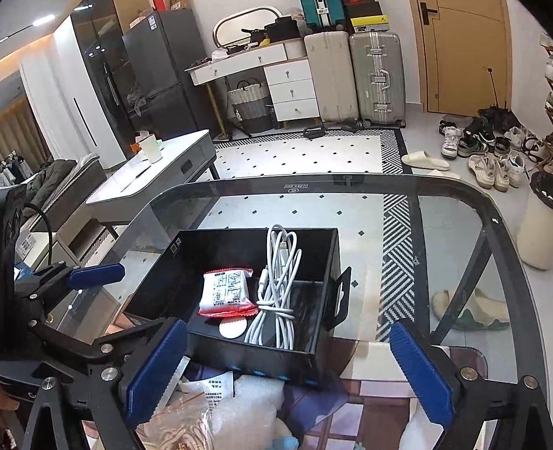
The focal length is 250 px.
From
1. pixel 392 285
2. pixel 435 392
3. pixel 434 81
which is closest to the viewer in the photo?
pixel 435 392

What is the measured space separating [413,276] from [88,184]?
1996 mm

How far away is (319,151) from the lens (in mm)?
1490

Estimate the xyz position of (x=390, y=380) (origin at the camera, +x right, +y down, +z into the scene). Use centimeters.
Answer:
(9.1, 12.2, 15.8)

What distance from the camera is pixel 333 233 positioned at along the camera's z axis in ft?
0.676

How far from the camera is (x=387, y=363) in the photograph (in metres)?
0.171

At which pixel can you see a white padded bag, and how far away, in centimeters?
(253,415), 12.1 centimeters

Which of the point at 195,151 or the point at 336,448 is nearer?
the point at 336,448

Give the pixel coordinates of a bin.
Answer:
(545, 221)

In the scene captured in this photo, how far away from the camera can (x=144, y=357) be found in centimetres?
7.1

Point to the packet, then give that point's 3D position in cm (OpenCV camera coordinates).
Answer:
[226, 293], at (-5.0, 6.8, 24.2)

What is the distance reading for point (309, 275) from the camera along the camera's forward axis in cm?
25.1

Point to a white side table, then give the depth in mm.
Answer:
(162,167), 971 mm

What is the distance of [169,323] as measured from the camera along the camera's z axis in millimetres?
97

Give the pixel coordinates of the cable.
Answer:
[277,287]

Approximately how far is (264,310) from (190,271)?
0.123m

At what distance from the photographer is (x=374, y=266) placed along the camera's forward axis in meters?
0.730

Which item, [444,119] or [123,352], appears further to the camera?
[444,119]

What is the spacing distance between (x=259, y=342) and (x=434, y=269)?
646 mm

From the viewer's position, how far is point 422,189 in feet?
1.213

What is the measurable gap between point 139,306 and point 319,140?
5.284ft

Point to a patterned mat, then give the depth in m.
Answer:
(364, 415), 0.143 m

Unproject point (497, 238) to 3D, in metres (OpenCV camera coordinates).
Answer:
(0.288, 0.008, 0.236)
